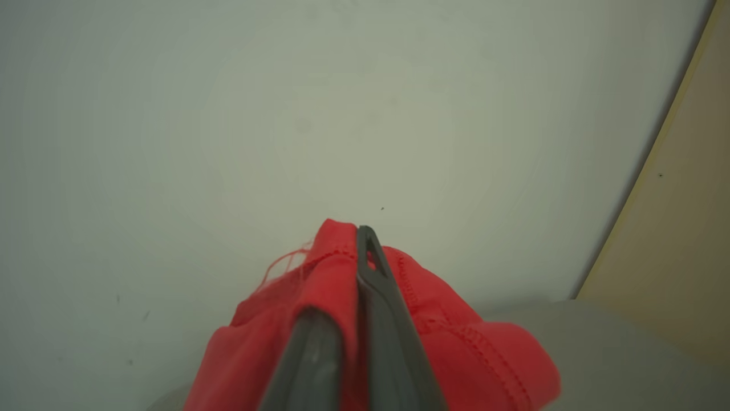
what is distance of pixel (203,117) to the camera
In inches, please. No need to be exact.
I'd estimate 13 in.
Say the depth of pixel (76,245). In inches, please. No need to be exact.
Roughly 13 in from the viewpoint.
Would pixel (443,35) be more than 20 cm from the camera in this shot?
yes
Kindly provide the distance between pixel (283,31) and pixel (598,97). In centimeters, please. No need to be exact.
About 57 cm, straight-line.
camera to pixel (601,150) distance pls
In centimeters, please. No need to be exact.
57 cm from the camera.
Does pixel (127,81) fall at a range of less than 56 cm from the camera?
yes
